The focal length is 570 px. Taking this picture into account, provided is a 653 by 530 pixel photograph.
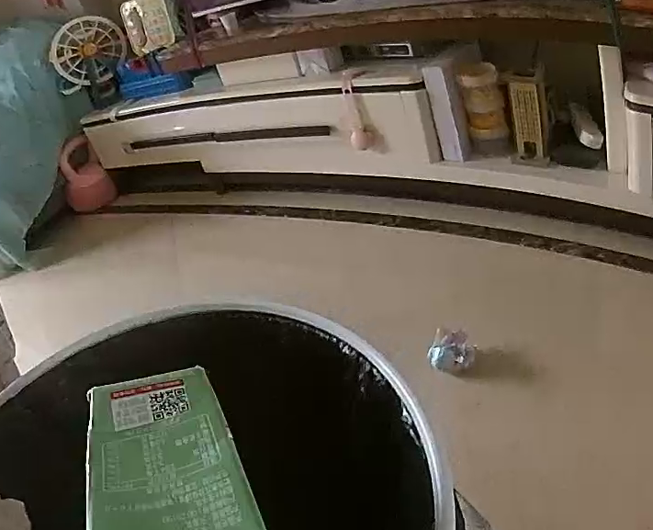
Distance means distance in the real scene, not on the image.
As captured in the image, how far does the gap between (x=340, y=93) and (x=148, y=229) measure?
0.709 metres

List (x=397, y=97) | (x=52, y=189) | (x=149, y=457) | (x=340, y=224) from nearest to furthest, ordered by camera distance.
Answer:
1. (x=149, y=457)
2. (x=397, y=97)
3. (x=340, y=224)
4. (x=52, y=189)

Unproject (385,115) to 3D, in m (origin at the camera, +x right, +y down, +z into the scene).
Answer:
(0.137, -0.330, 1.210)

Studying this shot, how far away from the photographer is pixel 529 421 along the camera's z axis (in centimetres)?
74.4

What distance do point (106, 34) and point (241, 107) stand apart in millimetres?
657

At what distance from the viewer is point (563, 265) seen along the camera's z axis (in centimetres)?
102.0

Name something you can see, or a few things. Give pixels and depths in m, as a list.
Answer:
- stiff green drink carton (173, 524): 0.089 m

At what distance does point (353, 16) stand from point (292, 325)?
3.773 ft

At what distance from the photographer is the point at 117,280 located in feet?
4.567

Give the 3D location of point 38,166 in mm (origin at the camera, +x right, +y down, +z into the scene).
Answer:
(-891, -363, 1650)

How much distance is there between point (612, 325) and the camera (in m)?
0.868

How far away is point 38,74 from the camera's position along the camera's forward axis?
1643mm

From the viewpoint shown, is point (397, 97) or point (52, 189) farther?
point (52, 189)

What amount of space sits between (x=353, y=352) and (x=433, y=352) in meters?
0.718

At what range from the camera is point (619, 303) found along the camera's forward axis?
90.9cm

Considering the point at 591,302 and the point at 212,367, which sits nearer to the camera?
the point at 212,367

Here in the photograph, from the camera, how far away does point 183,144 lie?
1568 mm

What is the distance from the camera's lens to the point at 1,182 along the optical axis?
5.102 feet
